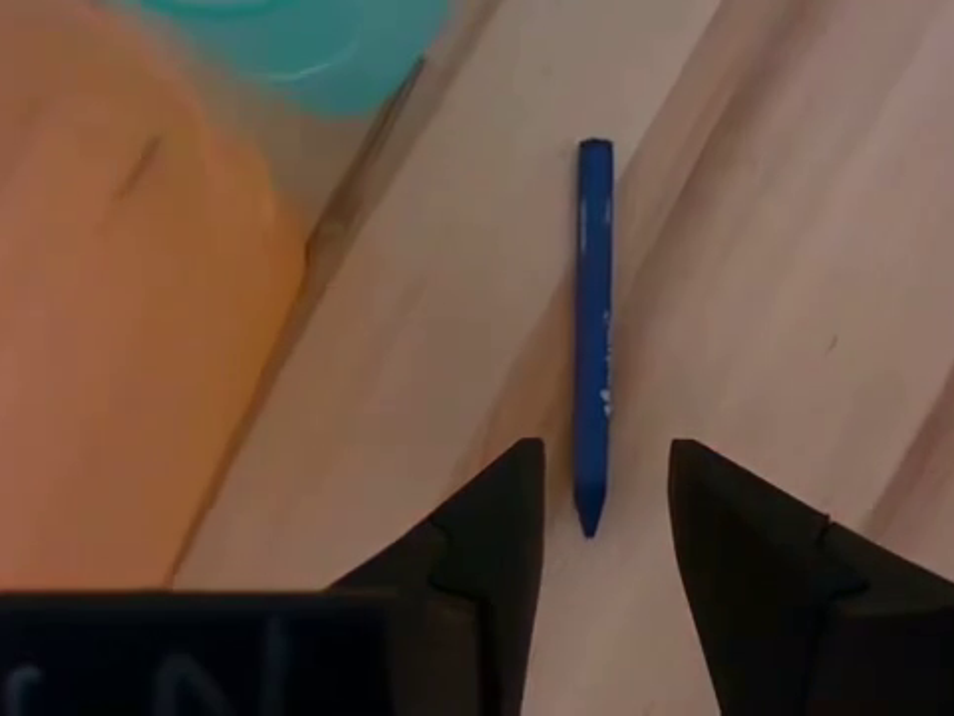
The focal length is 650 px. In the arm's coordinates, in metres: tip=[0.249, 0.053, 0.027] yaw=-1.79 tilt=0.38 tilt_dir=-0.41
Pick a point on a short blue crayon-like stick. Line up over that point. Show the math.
Short blue crayon-like stick: pixel (595, 299)
Going straight down, the gripper lands at: (595, 454)
Gap right in the picture ≈ 0.000 m
Gap up in the picture ≈ 0.034 m
Picture right, in the arm's axes = (cos(yaw), sin(yaw)) = (cos(-1.79), sin(-1.79)) = (-0.217, -0.976)
Picture up, in the arm's axes = (-sin(yaw), cos(yaw)) = (0.976, -0.217)
Move = gap right × picture right + gap up × picture up = 0.000 × (-0.217, -0.976) + 0.034 × (0.976, -0.217) = (0.033, -0.007) m
Target = tip + move = (0.249, 0.053) + (0.033, -0.007) = (0.282, 0.046) m
Distance to move = √(0.033² + (-0.007)²) = 0.034 m
Lined up before the move (within 0.02 m)? 0.034 ≥ 0.02, so no
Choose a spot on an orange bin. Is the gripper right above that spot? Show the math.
Orange bin: pixel (80, 299)
Going straight down, the gripper lands at: (595, 454)
Gap right in the picture ≈ -0.109 m
Gap up in the picture ≈ 0.034 m
Picture right, in the arm's axes = (cos(yaw), sin(yaw)) = (cos(-1.79), sin(-1.79)) = (-0.217, -0.976)
Picture up, in the arm's axes = (-sin(yaw), cos(yaw)) = (0.976, -0.217)
Move = gap right × picture right + gap up × picture up = -0.109 × (-0.217, -0.976) + 0.034 × (0.976, -0.217) = (0.057, 0.099) m
Target = tip + move = (0.249, 0.053) + (0.057, 0.099) = (0.306, 0.152) m
Distance to move = √(0.057² + 0.099²) = 0.114 m
Lined up (within 0.02 m)? 0.114 ≥ 0.02, so no
